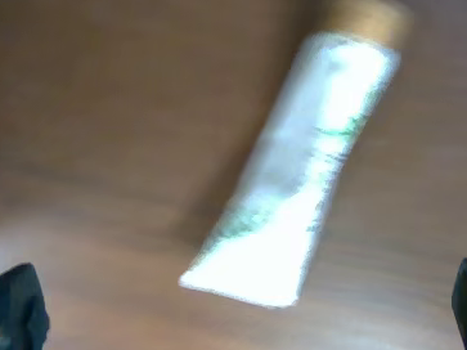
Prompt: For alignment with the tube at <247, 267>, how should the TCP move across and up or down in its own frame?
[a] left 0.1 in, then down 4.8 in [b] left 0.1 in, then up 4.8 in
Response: [a] left 0.1 in, then down 4.8 in

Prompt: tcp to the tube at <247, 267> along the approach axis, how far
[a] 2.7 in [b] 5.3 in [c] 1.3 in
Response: [b] 5.3 in

